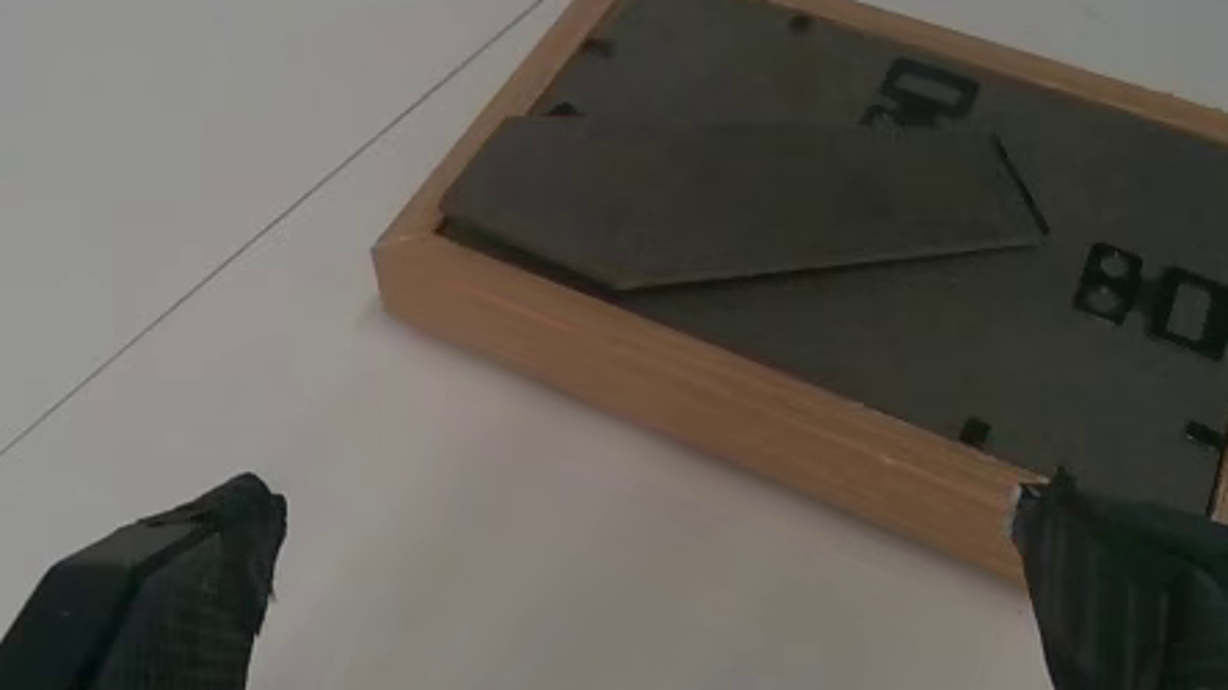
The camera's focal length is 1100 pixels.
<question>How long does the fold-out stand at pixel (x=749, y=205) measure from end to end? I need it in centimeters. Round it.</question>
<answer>12 cm</answer>
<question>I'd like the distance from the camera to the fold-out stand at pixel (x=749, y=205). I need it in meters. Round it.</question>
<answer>0.22 m</answer>
